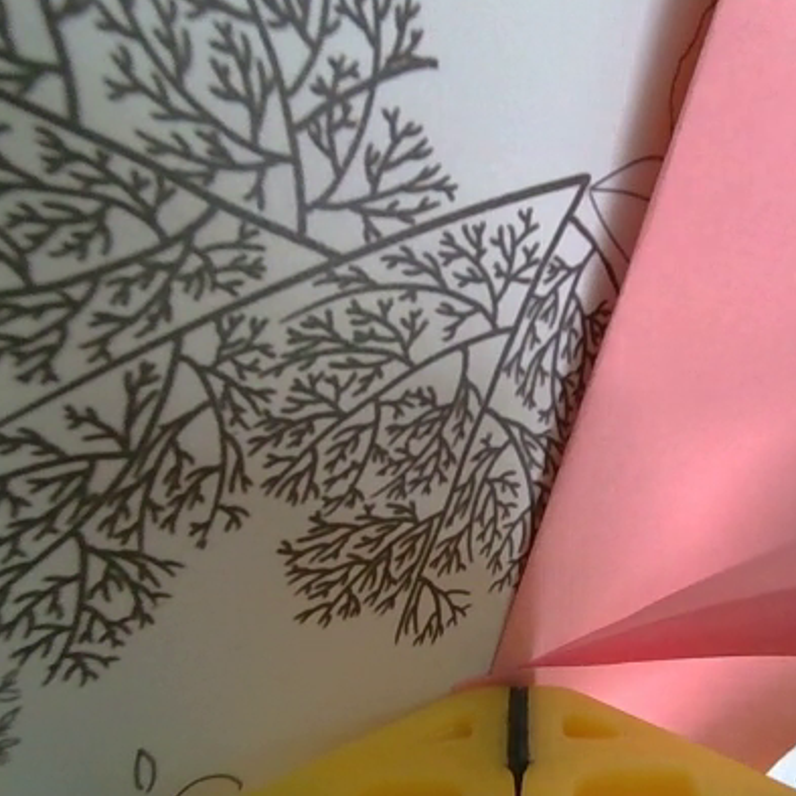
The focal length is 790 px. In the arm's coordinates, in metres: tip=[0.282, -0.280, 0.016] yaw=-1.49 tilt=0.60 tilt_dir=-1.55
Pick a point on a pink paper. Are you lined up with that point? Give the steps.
Pink paper: pixel (788, 476)
Spot straight below the gripper: (505, 713)
Offset right in the picture: about 0.047 m
Offset up in the picture: about 0.018 m
Picture right, in the arm's axes = (cos(yaw), sin(yaw)) = (cos(-1.49), sin(-1.49)) = (0.081, -0.997)
Picture up, in the arm's axes = (-sin(yaw), cos(yaw)) = (0.997, 0.081)
Move = offset right * picture right + offset up * picture up = 0.047 * (0.081, -0.997) + 0.018 * (0.997, 0.081) = (0.022, -0.045) m
Target = tip + move = (0.282, -0.280) + (0.022, -0.045) = (0.304, -0.325) m
Length of the move = sqrt(0.022^2 + (-0.045)^2) = 0.050 m
Lined up (within 0.02 m)? 0.050 >= 0.02, so no
